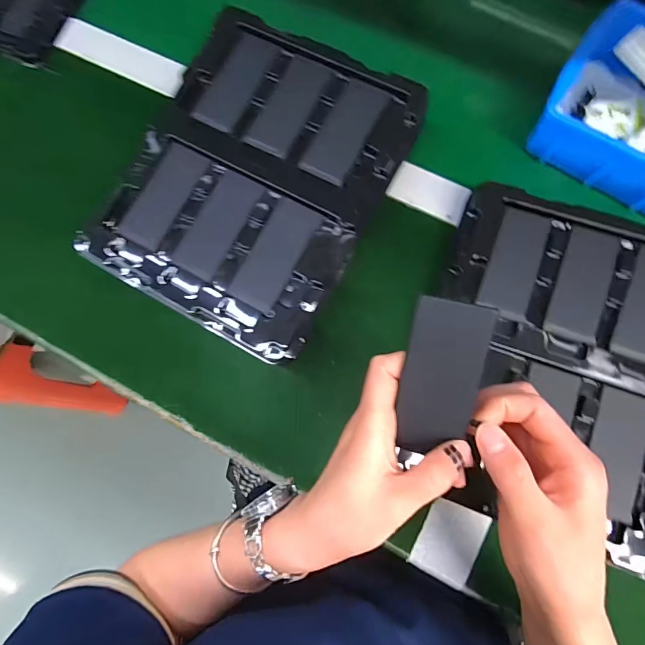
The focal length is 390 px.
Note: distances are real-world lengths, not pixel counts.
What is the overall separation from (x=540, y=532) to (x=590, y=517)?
0.097 feet

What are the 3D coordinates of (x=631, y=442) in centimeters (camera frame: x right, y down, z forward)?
(24.9, 9.7, 32.1)

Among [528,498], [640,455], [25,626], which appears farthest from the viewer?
[640,455]

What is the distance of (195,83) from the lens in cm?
36.8

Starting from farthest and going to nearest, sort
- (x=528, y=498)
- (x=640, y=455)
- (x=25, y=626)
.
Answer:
1. (x=640, y=455)
2. (x=25, y=626)
3. (x=528, y=498)

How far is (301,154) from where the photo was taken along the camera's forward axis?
350mm

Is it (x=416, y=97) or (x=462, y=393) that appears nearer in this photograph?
(x=462, y=393)

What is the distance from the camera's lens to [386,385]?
0.788 ft

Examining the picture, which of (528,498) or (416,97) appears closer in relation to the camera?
(528,498)

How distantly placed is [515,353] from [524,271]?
0.074 m

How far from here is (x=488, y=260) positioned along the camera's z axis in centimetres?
35.0

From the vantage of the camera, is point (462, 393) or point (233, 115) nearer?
point (462, 393)

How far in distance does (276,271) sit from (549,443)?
0.232 m

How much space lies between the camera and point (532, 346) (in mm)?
342

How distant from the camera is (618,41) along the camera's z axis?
1.167 ft

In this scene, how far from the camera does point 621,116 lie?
0.372m

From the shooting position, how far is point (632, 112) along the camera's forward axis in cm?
36.7

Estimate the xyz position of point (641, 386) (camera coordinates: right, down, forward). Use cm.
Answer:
(26.1, 5.2, 32.5)

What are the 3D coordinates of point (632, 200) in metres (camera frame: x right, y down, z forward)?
(0.287, -0.114, 0.367)

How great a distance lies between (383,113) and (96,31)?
36.4cm

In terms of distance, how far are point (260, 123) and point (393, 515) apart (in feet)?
1.103

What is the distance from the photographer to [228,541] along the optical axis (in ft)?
0.987

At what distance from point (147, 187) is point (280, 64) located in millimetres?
168
